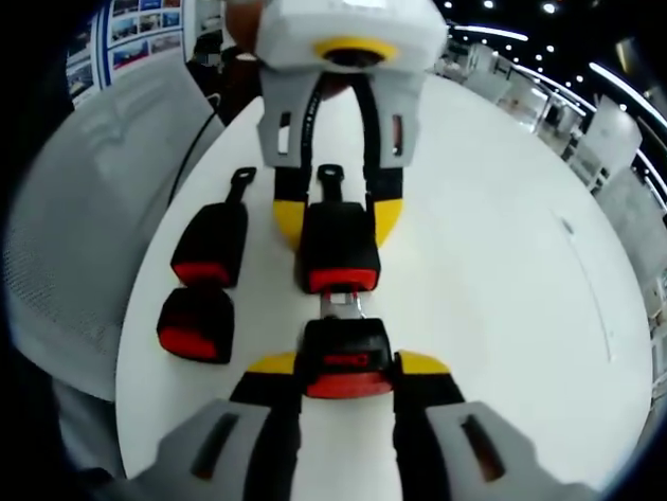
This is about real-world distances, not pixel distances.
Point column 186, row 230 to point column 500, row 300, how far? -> 27.4cm
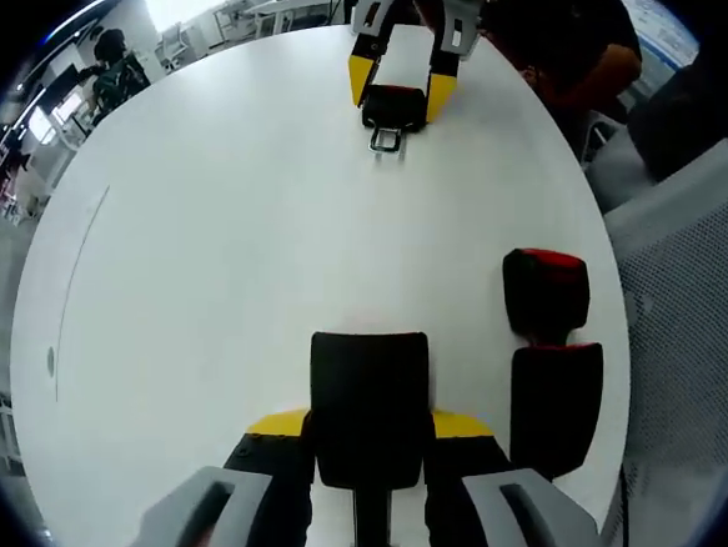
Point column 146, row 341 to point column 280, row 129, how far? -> 20.7cm
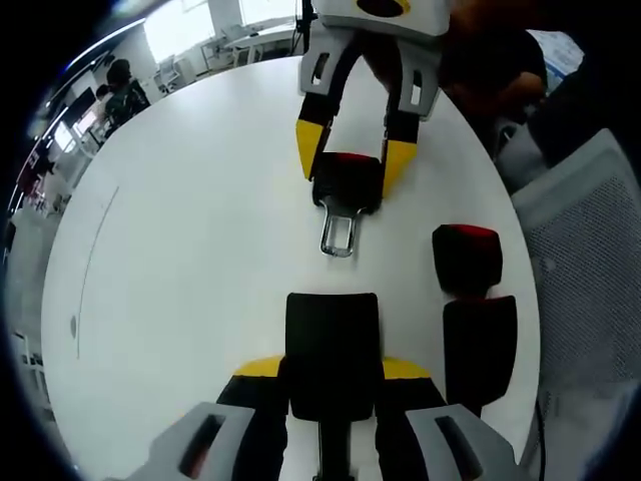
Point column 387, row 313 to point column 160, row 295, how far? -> 18.6cm
